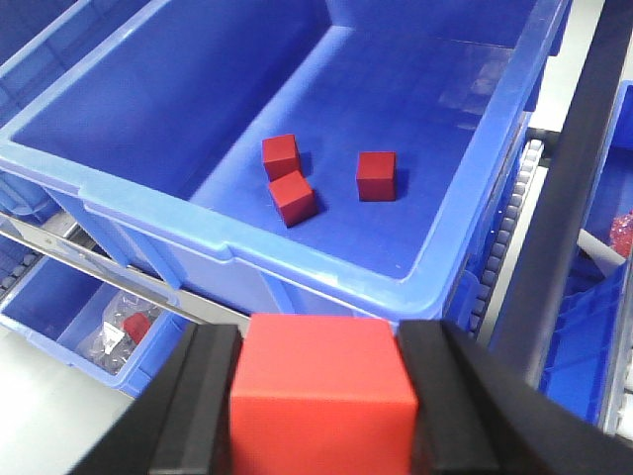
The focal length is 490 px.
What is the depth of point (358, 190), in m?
0.503
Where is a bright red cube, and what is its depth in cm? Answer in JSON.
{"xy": [280, 150], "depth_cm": 51.1}
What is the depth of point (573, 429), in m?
0.069
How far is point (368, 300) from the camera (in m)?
0.237
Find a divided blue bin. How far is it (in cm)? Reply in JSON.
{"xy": [53, 307], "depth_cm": 105.6}
